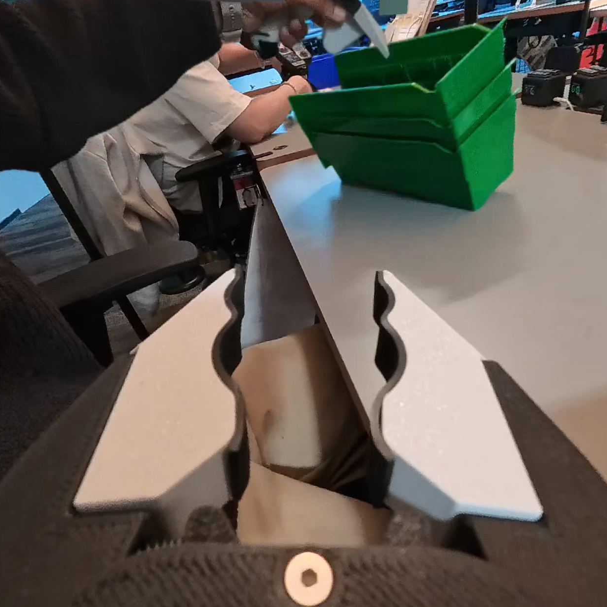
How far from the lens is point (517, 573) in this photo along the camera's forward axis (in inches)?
2.10

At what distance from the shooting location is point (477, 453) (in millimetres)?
69

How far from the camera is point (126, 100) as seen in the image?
0.435m

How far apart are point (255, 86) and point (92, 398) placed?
169.5cm

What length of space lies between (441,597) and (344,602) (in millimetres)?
12

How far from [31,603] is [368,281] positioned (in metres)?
0.377

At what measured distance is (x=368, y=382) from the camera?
0.298m

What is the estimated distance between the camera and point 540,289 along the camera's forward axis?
1.116ft

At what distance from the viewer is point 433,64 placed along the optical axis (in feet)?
1.569

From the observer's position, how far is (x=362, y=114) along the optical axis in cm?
48.5

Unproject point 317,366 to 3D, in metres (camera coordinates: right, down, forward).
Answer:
(0.017, 0.071, 0.445)

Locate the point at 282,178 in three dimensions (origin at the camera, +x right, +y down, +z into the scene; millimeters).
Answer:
(-39, -239, 753)

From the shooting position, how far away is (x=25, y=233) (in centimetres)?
347.5

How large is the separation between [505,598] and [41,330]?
1.121 feet

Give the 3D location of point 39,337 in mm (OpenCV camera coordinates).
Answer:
(-198, 25, 302)

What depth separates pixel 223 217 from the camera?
119.9 cm
